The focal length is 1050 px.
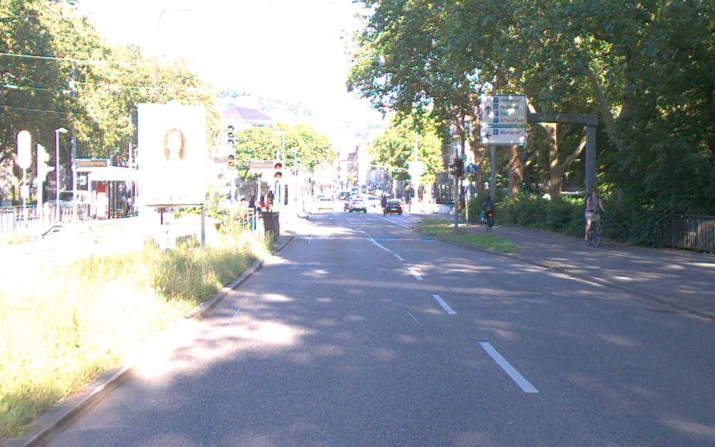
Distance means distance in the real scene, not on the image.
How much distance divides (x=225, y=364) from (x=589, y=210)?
25.7m

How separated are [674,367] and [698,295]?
7.60 metres

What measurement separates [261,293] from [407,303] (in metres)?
2.59

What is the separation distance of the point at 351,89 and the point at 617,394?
189 ft

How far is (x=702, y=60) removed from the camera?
101ft

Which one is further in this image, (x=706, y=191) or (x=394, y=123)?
(x=394, y=123)

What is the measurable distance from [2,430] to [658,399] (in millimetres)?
4919

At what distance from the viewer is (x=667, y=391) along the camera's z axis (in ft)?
28.3

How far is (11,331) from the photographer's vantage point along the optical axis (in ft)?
26.2

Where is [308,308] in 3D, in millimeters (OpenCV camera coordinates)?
(-680, 1140, 14815)

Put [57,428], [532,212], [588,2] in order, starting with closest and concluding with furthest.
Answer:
[57,428], [588,2], [532,212]

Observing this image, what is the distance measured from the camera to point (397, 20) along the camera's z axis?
52.6m

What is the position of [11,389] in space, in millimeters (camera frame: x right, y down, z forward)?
(-2416, 1103, 7411)

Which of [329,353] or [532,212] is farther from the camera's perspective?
[532,212]

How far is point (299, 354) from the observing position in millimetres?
10542

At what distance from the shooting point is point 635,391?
337 inches

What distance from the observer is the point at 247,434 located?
23.0 ft

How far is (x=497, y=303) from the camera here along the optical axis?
16.0 m

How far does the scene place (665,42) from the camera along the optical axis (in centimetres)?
3089

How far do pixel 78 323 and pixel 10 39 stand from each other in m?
44.2

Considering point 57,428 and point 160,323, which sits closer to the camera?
point 57,428

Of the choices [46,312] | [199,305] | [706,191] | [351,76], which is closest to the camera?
[46,312]

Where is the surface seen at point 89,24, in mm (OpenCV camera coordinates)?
(-19495, -13842, 76600)
